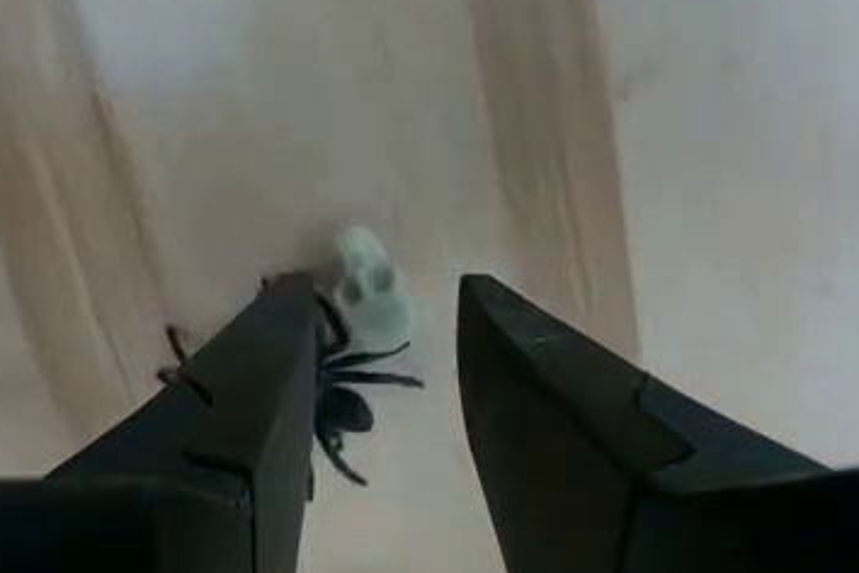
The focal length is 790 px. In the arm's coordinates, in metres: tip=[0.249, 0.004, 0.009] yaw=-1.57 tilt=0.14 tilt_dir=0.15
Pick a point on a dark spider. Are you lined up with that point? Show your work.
Dark spider: pixel (345, 416)
Where the gripper would land: (396, 273)
Error right in the image ≈ -0.008 m
Error up in the image ≈ -0.025 m
Image right, in the arm's axes = (cos(yaw), sin(yaw)) = (cos(-1.57), sin(-1.57)) = (0.001, -1.000)
Image up, in the arm's axes = (-sin(yaw), cos(yaw)) = (1.000, 0.001)
Move = error right × image right + error up × image up = -0.008 × (0.001, -1.000) + (-0.025) × (1.000, 0.001) = (-0.025, 0.008) m
Goal = tip + move = (0.249, 0.004) + (-0.025, 0.008) = (0.224, 0.012) m
Length of the move = √((-0.025)² + 0.008²) = 0.026 m
Lined up (within 0.02 m)? 0.026 ≥ 0.02, so no
